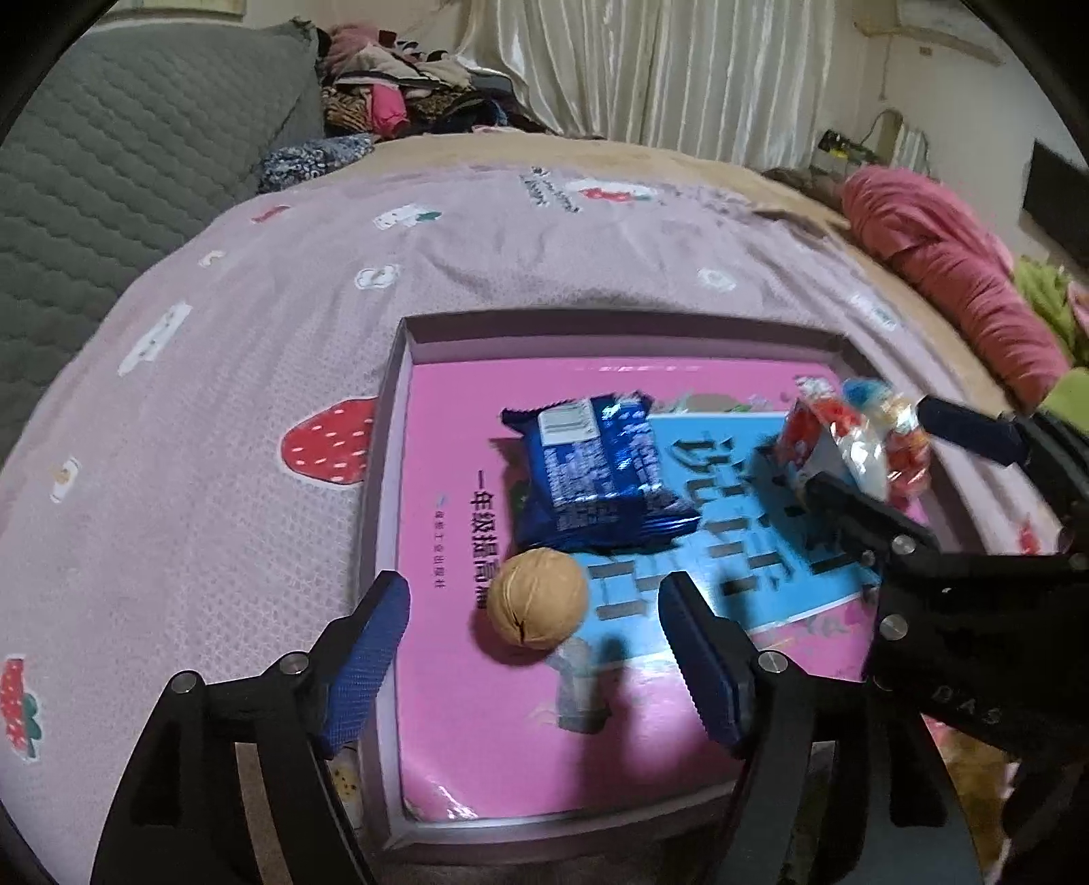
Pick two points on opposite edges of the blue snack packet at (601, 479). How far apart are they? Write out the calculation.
Physical size ≈ 6.2 cm
Endpoints: (592, 398), (610, 548)
Size in the image = √((610 − 592)² + (548 − 398)²) = 151 px
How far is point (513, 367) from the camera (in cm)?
22.3
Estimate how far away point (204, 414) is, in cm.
18.6
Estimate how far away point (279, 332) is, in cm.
23.3
